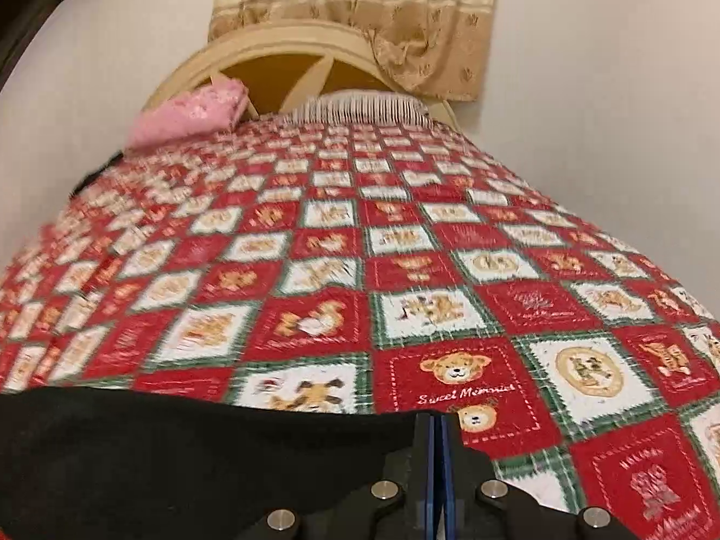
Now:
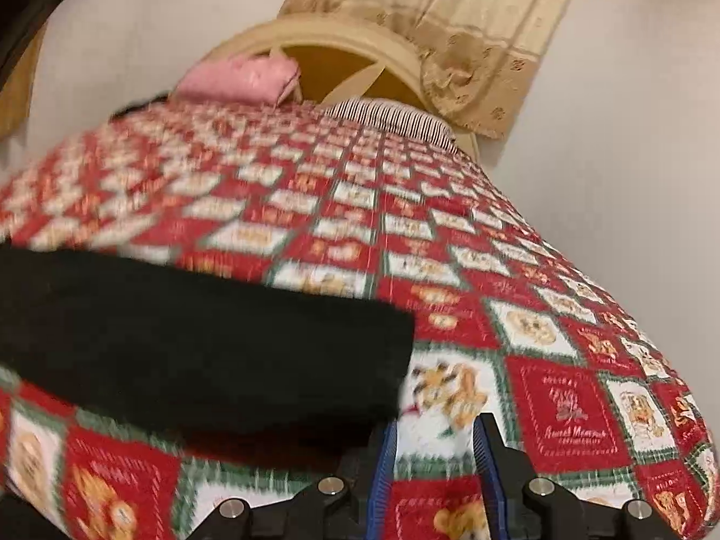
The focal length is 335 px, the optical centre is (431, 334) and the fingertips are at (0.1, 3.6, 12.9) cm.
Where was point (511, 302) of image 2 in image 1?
[553, 330]
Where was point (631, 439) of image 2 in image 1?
out of view
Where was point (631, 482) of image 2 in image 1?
out of view
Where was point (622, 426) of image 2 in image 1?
[714, 485]
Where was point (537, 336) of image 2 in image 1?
[601, 387]
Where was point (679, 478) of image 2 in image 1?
out of view
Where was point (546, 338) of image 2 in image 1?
[611, 385]
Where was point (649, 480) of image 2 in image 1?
out of view
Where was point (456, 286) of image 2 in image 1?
[479, 332]
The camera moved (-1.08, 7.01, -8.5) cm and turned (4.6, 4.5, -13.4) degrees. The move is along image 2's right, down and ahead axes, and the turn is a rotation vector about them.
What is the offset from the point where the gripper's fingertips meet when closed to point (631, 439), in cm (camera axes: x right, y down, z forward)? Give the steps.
In image 1: out of view, so can't triangulate
Depth by eye ≈ 21.7 cm
Right of the camera ≈ 15.5 cm
Down from the camera ≈ 8.2 cm
From the fingertips = (right, down, depth) - fingertips = (15.5, 8.2, 21.7) - (0.1, 3.6, 12.9) = (15.4, 4.6, 8.8) cm
Between the fingers? no
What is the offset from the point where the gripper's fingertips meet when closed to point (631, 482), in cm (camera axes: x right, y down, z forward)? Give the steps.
In image 1: out of view, so can't triangulate
Depth by eye ≈ 18.8 cm
Right of the camera ≈ 14.1 cm
Down from the camera ≈ 10.4 cm
From the fingertips = (right, down, depth) - fingertips = (14.1, 10.4, 18.8) - (0.1, 3.6, 12.9) = (14.0, 6.8, 5.9) cm
Between the fingers? no
